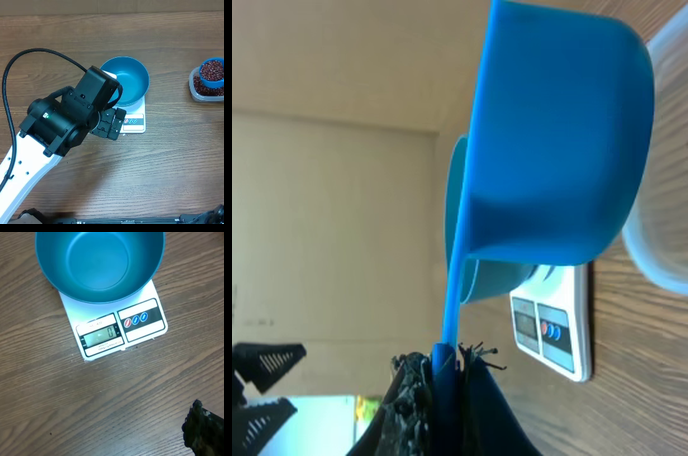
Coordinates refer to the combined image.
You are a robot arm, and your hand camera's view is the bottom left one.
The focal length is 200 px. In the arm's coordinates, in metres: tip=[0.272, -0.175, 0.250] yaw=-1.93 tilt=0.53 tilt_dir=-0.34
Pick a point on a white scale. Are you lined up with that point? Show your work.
White scale: pixel (121, 329)
Spot straight below the gripper: (94, 374)
Offset right in the picture ≈ 0.045 m
Offset up in the picture ≈ 0.077 m
Picture right, in the arm's axes = (cos(yaw), sin(yaw)) = (cos(-1.93), sin(-1.93)) = (-0.352, -0.936)
Picture up, in the arm's axes = (-sin(yaw), cos(yaw)) = (0.936, -0.352)
Move = offset right * picture right + offset up * picture up = 0.045 * (-0.352, -0.936) + 0.077 * (0.936, -0.352) = (0.056, -0.069) m
Goal = tip + move = (0.272, -0.175) + (0.056, -0.069) = (0.328, -0.244) m
Length of the move = sqrt(0.056^2 + (-0.069)^2) = 0.089 m
Lined up (within 0.02 m)? 0.089 >= 0.02, so no
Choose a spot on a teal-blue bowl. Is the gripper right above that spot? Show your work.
Teal-blue bowl: pixel (99, 260)
Spot straight below the gripper: (94, 374)
Offset right in the picture ≈ 0.008 m
Offset up in the picture ≈ 0.188 m
Picture right, in the arm's axes = (cos(yaw), sin(yaw)) = (cos(-1.93), sin(-1.93)) = (-0.352, -0.936)
Picture up, in the arm's axes = (-sin(yaw), cos(yaw)) = (0.936, -0.352)
Move = offset right * picture right + offset up * picture up = 0.008 * (-0.352, -0.936) + 0.188 * (0.936, -0.352) = (0.173, -0.074) m
Goal = tip + move = (0.272, -0.175) + (0.173, -0.074) = (0.445, -0.249) m
Length of the move = sqrt(0.173^2 + (-0.074)^2) = 0.188 m
Lined up (within 0.02 m)? 0.188 >= 0.02, so no
